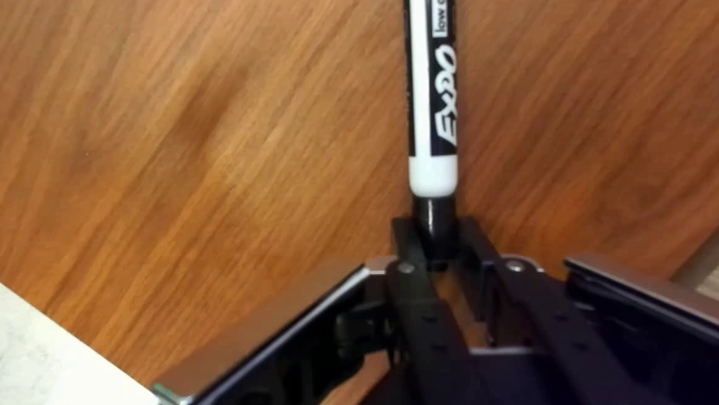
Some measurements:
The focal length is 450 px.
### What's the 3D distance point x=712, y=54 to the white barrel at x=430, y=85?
I get 3.7 inches.

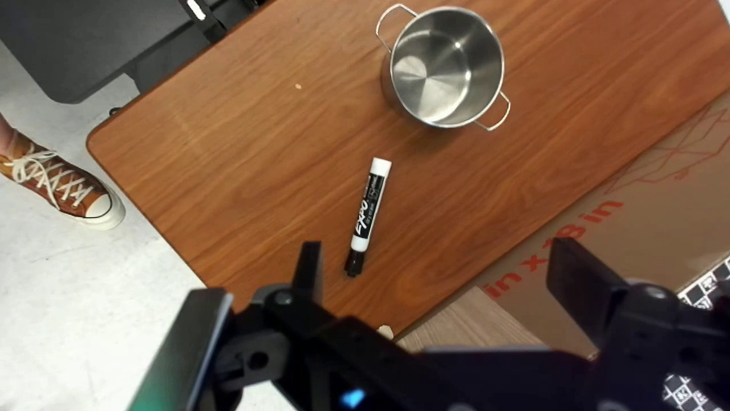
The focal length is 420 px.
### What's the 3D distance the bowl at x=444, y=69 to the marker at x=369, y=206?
I get 5.8 inches.

